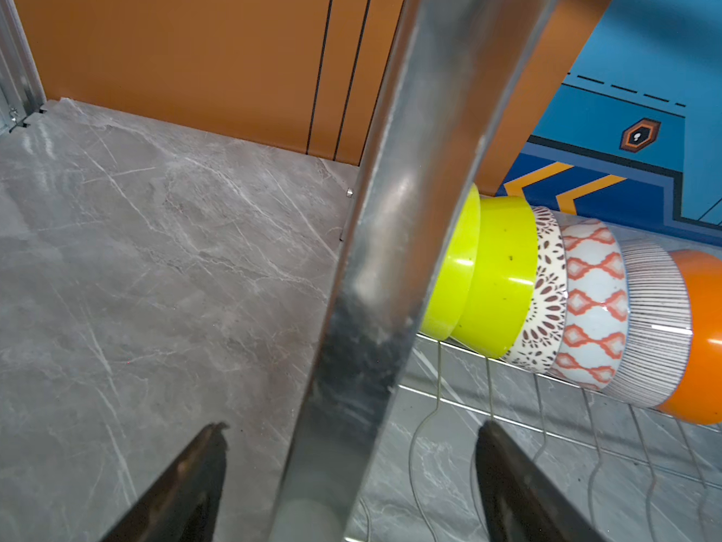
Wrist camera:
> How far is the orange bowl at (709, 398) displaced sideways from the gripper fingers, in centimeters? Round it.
23 cm to the right.
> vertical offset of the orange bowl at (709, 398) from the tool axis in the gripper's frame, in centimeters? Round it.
10 cm down.
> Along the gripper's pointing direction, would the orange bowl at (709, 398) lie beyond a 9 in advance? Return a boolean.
False
